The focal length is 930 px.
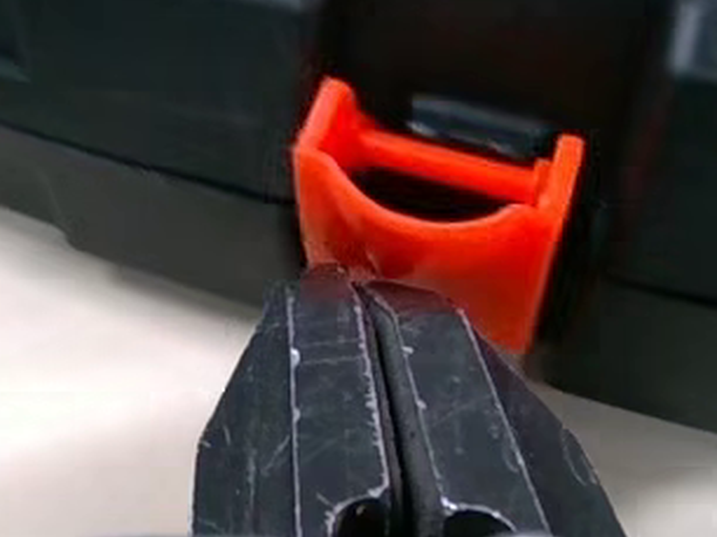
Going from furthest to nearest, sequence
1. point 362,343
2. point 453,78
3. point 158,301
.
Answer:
point 158,301 → point 453,78 → point 362,343

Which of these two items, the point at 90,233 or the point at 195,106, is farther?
the point at 90,233

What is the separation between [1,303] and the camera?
137 millimetres

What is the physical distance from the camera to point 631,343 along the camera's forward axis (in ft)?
0.382

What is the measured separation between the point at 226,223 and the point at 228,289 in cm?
1.5

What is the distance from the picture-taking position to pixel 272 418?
68mm

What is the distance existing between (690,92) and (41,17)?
75mm

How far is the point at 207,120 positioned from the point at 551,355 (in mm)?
54

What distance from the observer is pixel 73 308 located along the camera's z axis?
137 mm

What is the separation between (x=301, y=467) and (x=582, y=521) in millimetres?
19

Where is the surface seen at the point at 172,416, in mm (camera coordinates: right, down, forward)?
(-25, 20, 124)

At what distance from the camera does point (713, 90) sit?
0.092m

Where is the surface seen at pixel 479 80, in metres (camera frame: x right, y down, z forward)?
(0.013, -0.021, 0.104)

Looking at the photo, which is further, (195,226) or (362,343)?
(195,226)

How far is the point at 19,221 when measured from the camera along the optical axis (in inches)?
5.92

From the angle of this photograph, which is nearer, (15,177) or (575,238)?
(575,238)

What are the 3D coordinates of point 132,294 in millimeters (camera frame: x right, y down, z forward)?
(-35, 4, 140)

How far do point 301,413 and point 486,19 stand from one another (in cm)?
5.3

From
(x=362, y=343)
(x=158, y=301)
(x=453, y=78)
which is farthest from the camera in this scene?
(x=158, y=301)

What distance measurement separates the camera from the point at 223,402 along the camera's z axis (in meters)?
0.073

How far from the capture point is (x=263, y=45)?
0.102m

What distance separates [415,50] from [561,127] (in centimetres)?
1.8

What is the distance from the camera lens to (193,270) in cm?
13.7
